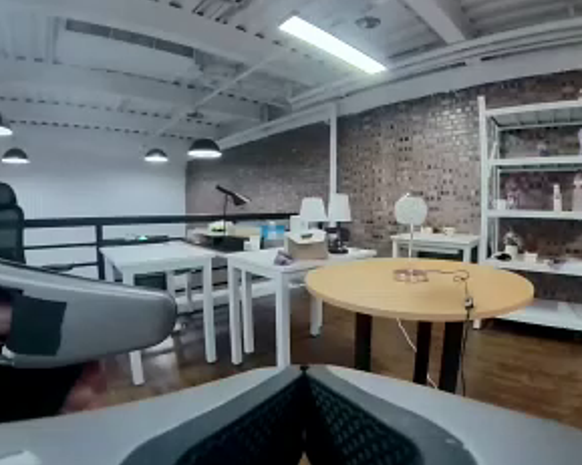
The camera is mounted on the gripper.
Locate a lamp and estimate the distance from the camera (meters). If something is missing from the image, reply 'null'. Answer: (413,210), 1.15 meters
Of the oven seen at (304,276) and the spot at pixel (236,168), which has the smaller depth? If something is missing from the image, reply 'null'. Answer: null
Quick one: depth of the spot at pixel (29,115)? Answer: 4.46 meters
